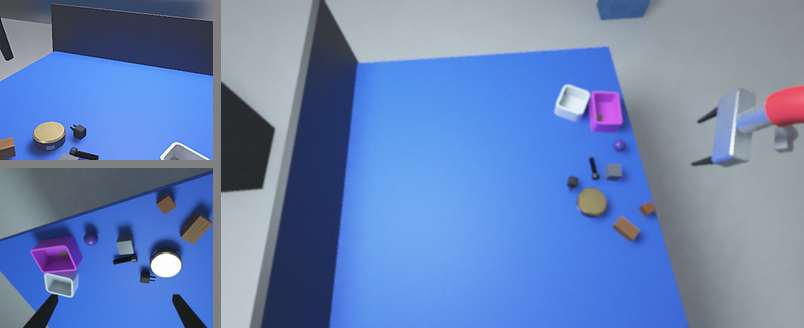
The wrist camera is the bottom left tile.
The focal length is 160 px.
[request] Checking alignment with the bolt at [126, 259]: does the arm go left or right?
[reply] From what I can see, right.
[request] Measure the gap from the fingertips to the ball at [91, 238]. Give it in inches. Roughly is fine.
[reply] About 12 in.
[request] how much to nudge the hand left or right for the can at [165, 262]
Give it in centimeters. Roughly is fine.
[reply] It comes to 13 cm right.
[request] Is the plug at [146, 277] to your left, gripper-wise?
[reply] No
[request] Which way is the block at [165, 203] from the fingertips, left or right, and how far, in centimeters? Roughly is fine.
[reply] Probably 11 cm right.
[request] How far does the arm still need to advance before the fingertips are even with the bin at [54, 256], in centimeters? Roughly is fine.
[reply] Around 37 cm forward.
